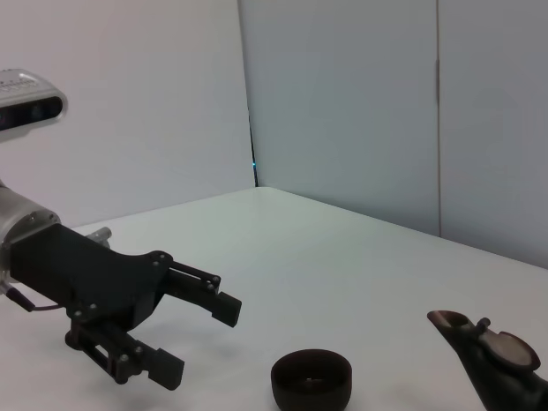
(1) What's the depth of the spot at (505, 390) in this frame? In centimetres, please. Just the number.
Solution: 25.4
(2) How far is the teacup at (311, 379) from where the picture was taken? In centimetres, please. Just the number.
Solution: 36.1
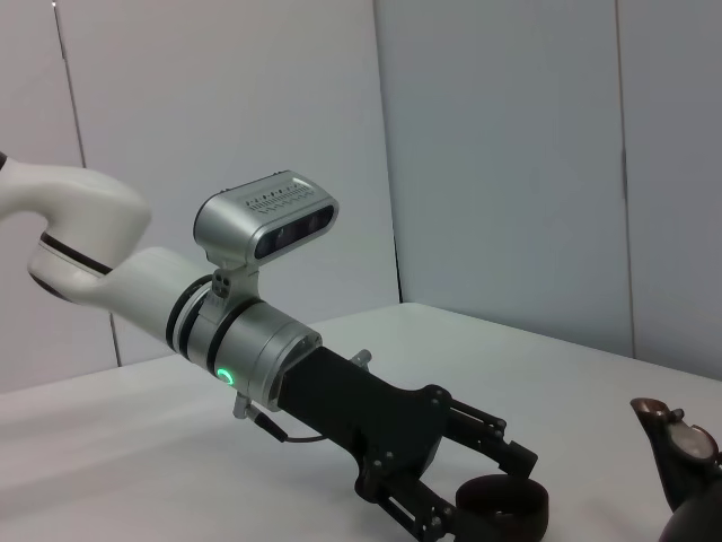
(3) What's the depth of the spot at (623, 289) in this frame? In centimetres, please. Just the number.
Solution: 69.5
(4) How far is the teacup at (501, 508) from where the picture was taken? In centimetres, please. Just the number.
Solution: 40.3
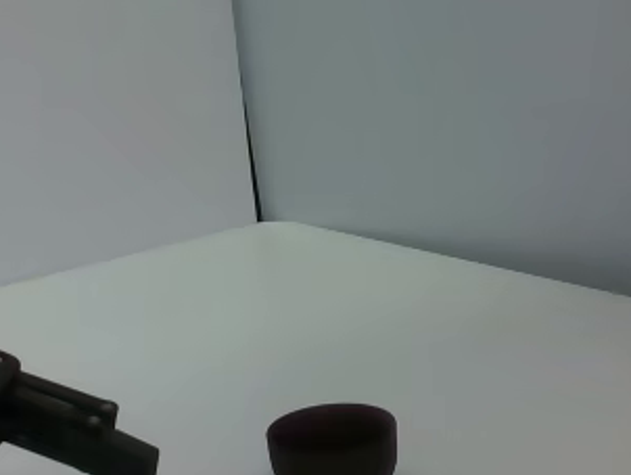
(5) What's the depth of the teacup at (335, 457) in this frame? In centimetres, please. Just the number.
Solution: 47.3
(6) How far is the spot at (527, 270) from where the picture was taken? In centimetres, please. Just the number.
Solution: 81.1
